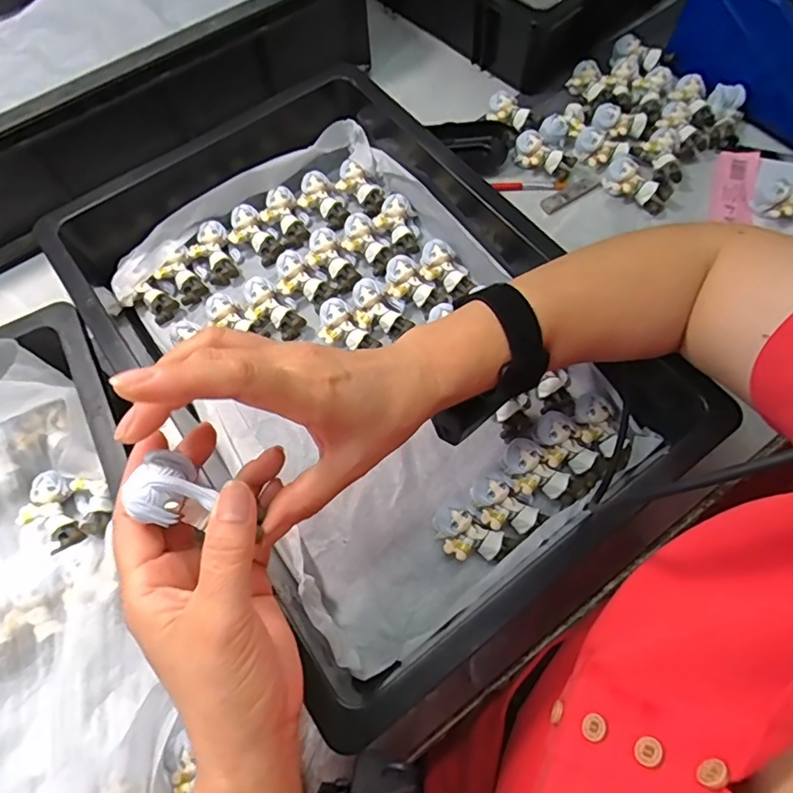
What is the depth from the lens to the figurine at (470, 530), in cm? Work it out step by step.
Edge pixels: (436, 515), (503, 557)
Actual size across the line of sight ~ 5.7 cm
Apparent size = sqrt((503 - 436)**2 + (557 - 515)**2) = 79 px
Focal length ~ 520 px
Depth = focal length * actual size / apparent size = 520 * 5.7 / 79 = 37.5 cm
